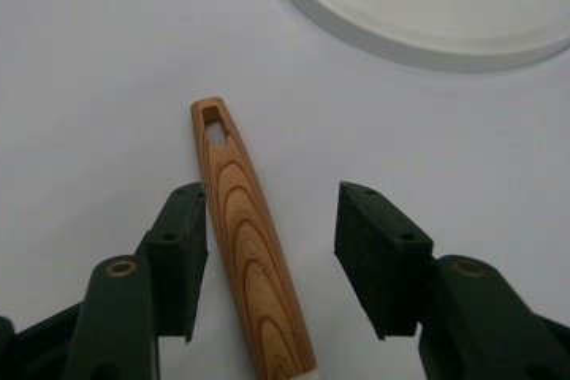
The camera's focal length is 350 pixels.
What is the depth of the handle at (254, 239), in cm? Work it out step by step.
Real size ≈ 2.2 cm
Opposite edges: (221, 250), (275, 233)
Size in the image = √((275 − 221)² + (250 − 233)²) = 57 px
Depth = focal length × real size ÷ size in the image = 350 × 2.2 ÷ 57 = 13.5 cm
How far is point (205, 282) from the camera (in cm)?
13.8
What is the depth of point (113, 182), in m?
0.154
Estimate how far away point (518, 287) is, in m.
0.138
